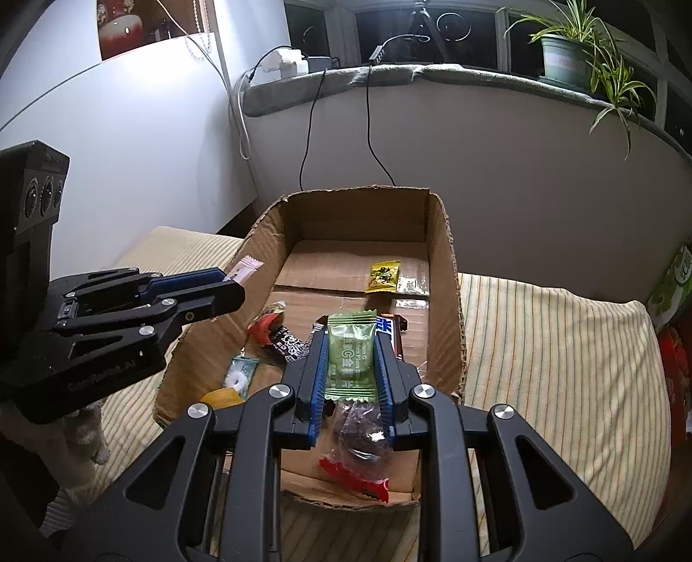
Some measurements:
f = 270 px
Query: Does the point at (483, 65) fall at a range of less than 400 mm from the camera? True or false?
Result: false
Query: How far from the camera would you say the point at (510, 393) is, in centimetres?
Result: 15.2 cm
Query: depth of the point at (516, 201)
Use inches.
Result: 17.0 in
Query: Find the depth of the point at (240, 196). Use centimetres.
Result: 67.2 cm
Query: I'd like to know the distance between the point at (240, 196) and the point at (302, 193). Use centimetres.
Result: 48.1 cm
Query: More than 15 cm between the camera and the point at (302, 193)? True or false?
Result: true
